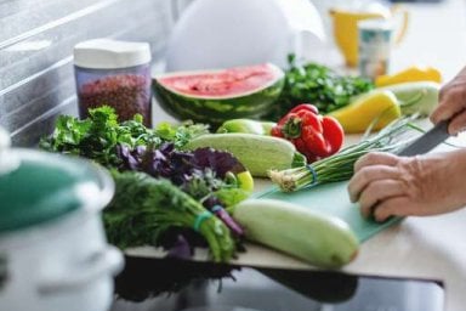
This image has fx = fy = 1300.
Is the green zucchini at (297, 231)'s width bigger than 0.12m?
No.

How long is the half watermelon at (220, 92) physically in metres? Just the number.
0.21

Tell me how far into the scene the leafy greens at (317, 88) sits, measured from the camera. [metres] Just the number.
2.23

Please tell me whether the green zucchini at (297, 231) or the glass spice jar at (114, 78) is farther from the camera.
glass spice jar

